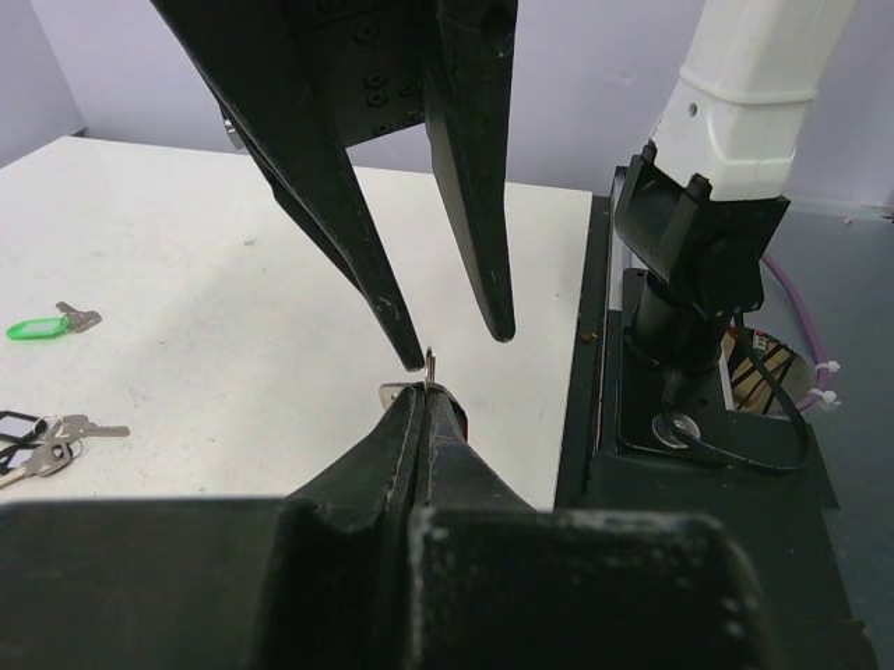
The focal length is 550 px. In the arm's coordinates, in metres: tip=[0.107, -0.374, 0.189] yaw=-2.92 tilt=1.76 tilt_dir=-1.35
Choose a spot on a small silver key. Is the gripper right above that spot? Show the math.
Small silver key: at (76, 426)
Where the gripper would land: (433, 654)
Offset right in the image ~ -0.243 m
Offset up in the image ~ 0.136 m
Image right, in the arm's axes = (cos(yaw), sin(yaw)) = (cos(-2.92), sin(-2.92)) = (-0.976, -0.220)
Image up, in the arm's axes = (-sin(yaw), cos(yaw)) = (0.220, -0.976)
Move = offset right * image right + offset up * image up = -0.243 * (-0.976, -0.220) + 0.136 * (0.220, -0.976) = (0.267, -0.079) m
Target = tip + move = (0.107, -0.374) + (0.267, -0.079) = (0.374, -0.453) m
Distance to move = sqrt(0.267**2 + (-0.079)**2) = 0.278 m
Lined up (within 0.02 m)? 0.278 >= 0.02, so no
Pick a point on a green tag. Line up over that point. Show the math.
Green tag: at (38, 328)
Where the gripper would land: (433, 654)
Offset right in the image ~ -0.322 m
Offset up in the image ~ 0.231 m
Image right, in the arm's axes = (cos(yaw), sin(yaw)) = (cos(-2.92), sin(-2.92)) = (-0.976, -0.220)
Image up, in the arm's axes = (-sin(yaw), cos(yaw)) = (0.220, -0.976)
Move = offset right * image right + offset up * image up = -0.322 * (-0.976, -0.220) + 0.231 * (0.220, -0.976) = (0.365, -0.155) m
Target = tip + move = (0.107, -0.374) + (0.365, -0.155) = (0.472, -0.529) m
Distance to move = sqrt(0.365**2 + (-0.155)**2) = 0.397 m
Lined up before the move (within 0.02 m)? 0.397 >= 0.02, so no
